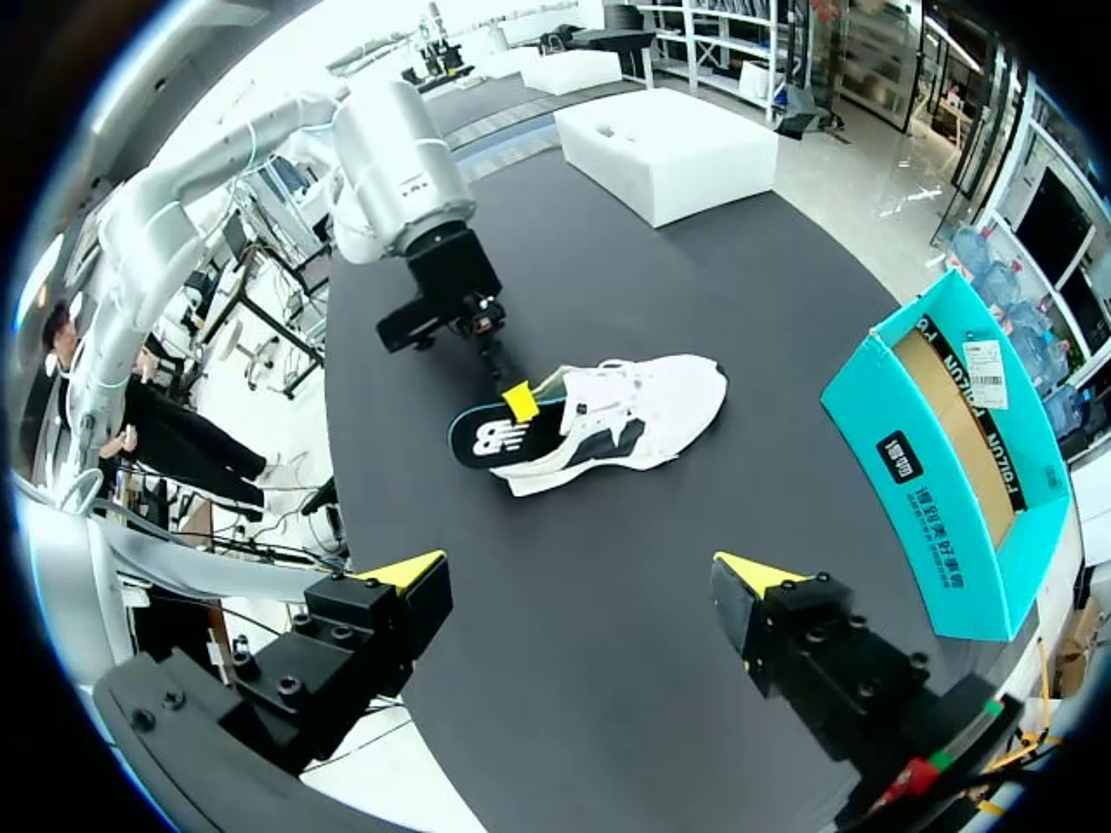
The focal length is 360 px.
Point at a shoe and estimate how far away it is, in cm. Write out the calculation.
Position in the image: (634, 415)
Edges: (596, 368), (617, 463)
Size in pixels = √((617 - 596)² + (463 - 368)²) = 97 px
True size ≈ 10.4 cm
Depth = focal length × true size / size in pixels = 360 × 10.4 / 97 = 38.6 cm
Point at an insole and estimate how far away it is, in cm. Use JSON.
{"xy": [488, 438], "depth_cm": 34.3}
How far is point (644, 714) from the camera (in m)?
0.31
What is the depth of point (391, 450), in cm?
49.3
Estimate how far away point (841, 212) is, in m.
1.52
